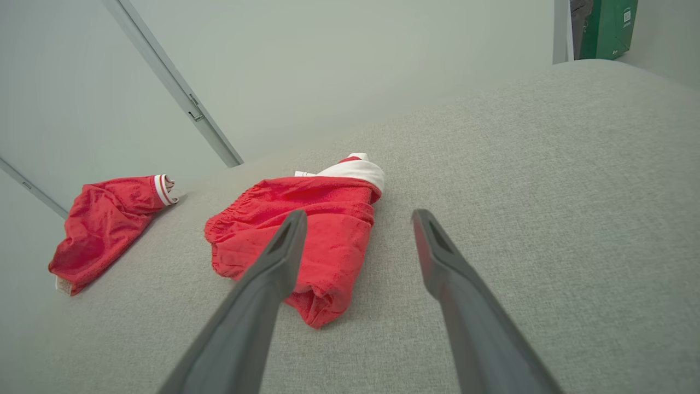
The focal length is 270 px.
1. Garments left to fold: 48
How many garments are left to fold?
There are 48 garments left to fold.
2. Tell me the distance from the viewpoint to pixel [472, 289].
roughly 6.9 cm
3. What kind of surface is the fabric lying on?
A plain grey surface
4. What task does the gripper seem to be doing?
Probably picking up or folding clothes
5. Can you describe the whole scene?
Two pieces of red fabric with white trim lie crumpled on a grey surface, one near the middle and one to the left. Two dark gripper fingers reach in from the bottom of the view. Behind the surface are pale panels, and part of a green object shows at the top right.
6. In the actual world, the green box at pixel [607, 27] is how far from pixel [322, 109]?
roughly 106.4 cm
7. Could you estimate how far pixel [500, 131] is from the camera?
roughly 30.3 cm
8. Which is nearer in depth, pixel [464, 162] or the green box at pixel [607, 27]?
pixel [464, 162]
